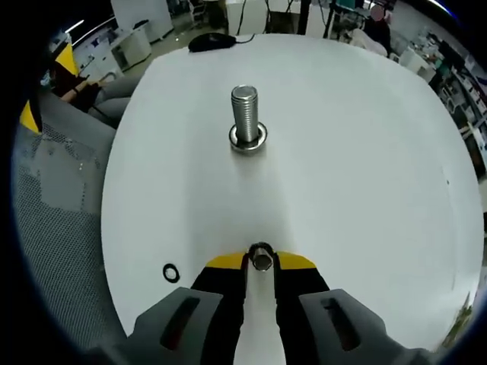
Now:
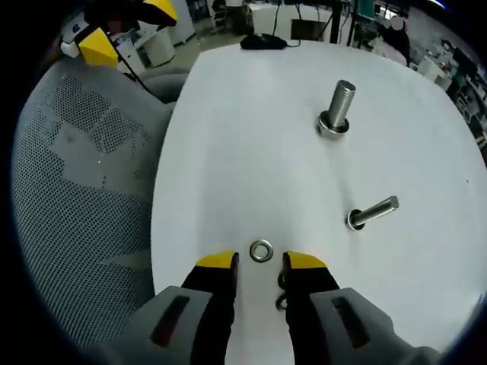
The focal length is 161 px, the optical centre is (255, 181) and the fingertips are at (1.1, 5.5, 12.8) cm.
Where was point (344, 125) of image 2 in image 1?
[258, 136]
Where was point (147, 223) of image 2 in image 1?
[99, 238]
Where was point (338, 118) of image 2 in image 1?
[249, 130]
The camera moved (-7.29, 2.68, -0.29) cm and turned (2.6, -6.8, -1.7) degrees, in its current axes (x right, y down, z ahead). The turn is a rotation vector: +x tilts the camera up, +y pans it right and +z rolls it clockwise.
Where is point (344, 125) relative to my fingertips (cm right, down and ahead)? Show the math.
In image 1: (258, 136)
Lens distortion: too large to triangulate
Estimated depth ≈ 14.8 cm
Right of the camera ≈ 9.6 cm
Down from the camera ≈ -6.1 cm
Offset = (right, down, depth) − fingertips = (9.6, -6.1, 14.8) − (1.1, 5.5, 12.8) = (8.5, -11.6, 2.0) cm
Would the fingertips close on that exact spot? no
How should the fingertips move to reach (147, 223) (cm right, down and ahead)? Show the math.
In image 1: (99, 238)
Lens distortion: too large to triangulate
Estimated depth ≈ 16.4 cm
Right of the camera ≈ -13.6 cm
Down from the camera ≈ 5.2 cm
Offset = (right, down, depth) − fingertips = (-13.6, 5.2, 16.4) − (1.1, 5.5, 12.8) = (-14.7, -0.3, 3.6) cm
Would the fingertips close on that exact spot? no
